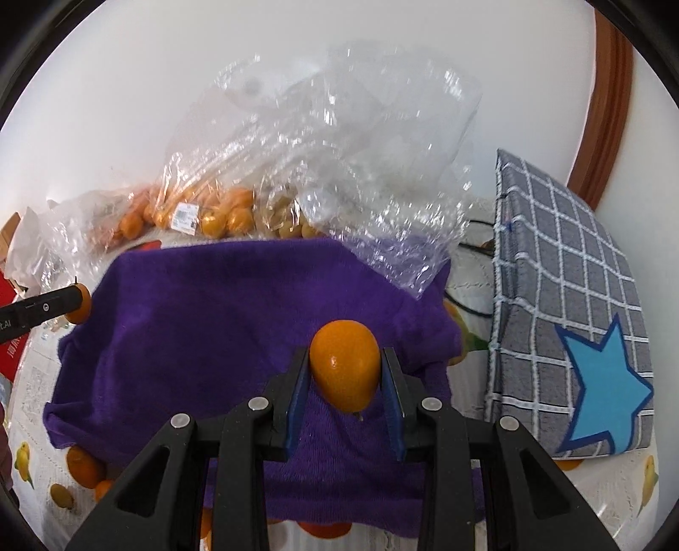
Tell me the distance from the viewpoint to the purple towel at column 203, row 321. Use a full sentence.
The z-distance from the camera to the purple towel at column 203, row 321 is 20.5 cm.
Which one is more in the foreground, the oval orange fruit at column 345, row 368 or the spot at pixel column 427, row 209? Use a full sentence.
In this photo, of the oval orange fruit at column 345, row 368 and the spot at pixel column 427, row 209, the one closer to the camera is the oval orange fruit at column 345, row 368.
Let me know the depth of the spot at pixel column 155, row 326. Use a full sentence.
Measured from the camera, the spot at pixel column 155, row 326 is 19.9 cm away.
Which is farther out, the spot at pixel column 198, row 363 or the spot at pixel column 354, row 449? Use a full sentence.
Out of the spot at pixel column 198, row 363 and the spot at pixel column 354, row 449, the one further from the camera is the spot at pixel column 198, row 363.
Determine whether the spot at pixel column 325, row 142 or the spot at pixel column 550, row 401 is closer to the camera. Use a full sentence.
Of the spot at pixel column 325, row 142 and the spot at pixel column 550, row 401, the shallower in depth is the spot at pixel column 550, row 401.
